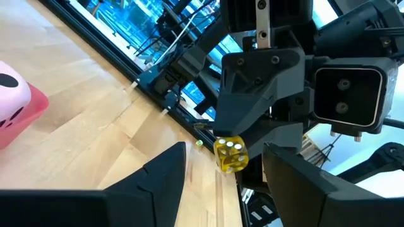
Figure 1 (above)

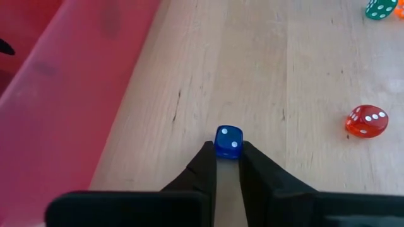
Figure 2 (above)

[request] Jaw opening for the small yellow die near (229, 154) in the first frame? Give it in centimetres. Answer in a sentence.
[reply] Width-wise, the small yellow die near (229, 154) in the first frame comes in at 1.7 centimeters.
